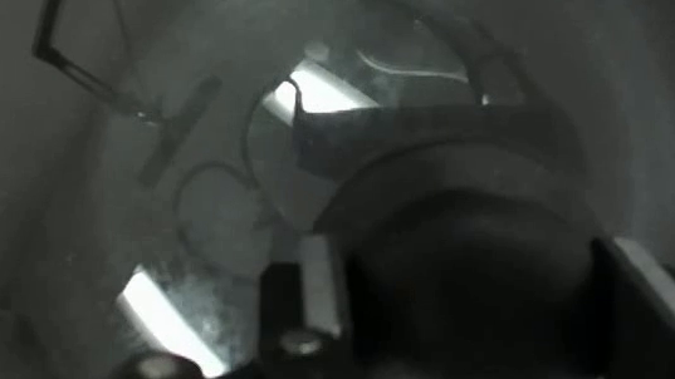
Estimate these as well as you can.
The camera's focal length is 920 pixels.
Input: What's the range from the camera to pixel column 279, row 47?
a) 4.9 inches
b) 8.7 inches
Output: b
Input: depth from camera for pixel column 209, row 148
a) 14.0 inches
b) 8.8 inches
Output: b
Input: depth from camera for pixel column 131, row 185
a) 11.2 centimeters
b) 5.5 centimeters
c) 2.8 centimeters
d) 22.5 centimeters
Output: d
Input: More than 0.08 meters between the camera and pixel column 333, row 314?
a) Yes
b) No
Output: a
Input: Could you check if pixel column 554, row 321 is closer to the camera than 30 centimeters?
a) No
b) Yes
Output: b
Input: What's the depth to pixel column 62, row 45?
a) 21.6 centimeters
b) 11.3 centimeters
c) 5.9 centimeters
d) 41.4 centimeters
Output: a
